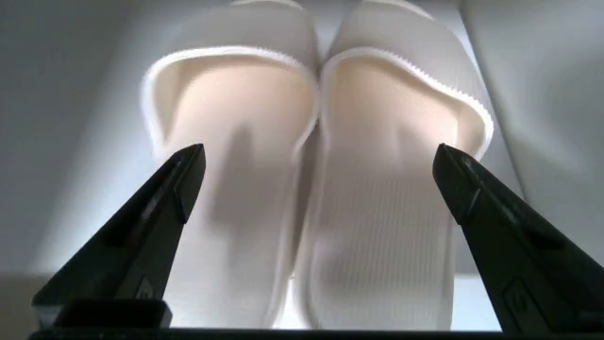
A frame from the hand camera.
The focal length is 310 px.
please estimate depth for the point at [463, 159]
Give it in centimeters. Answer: 11.1 centimeters
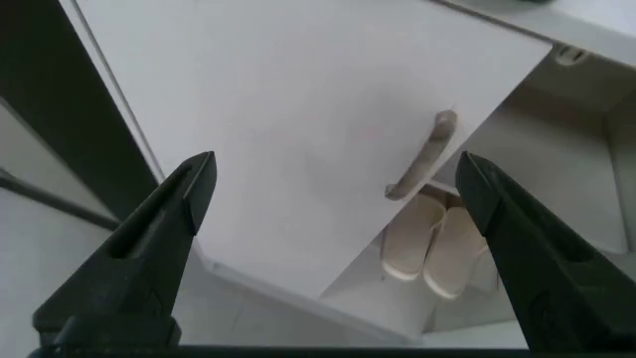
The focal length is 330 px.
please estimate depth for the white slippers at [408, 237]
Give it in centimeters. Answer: 58.8 centimeters
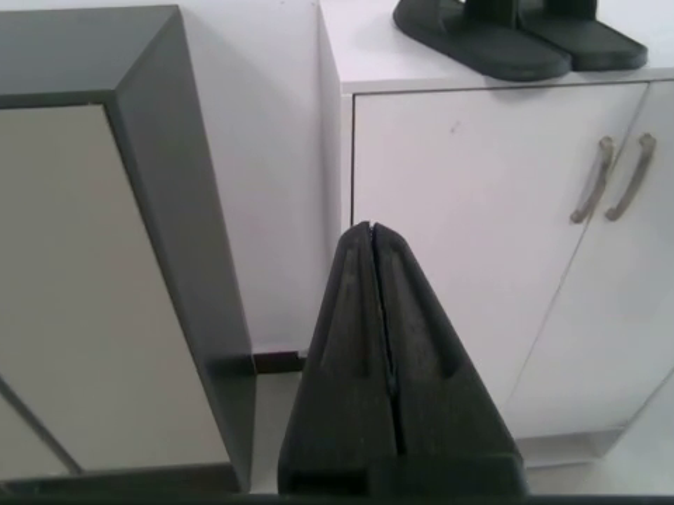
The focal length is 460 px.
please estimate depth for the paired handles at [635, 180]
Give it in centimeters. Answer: 40.9 centimeters
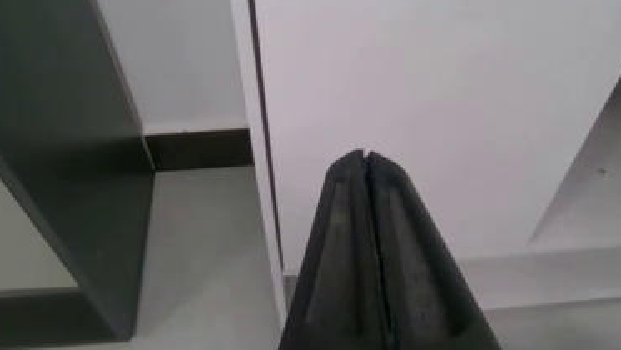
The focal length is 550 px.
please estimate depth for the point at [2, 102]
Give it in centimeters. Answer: 39.1 centimeters
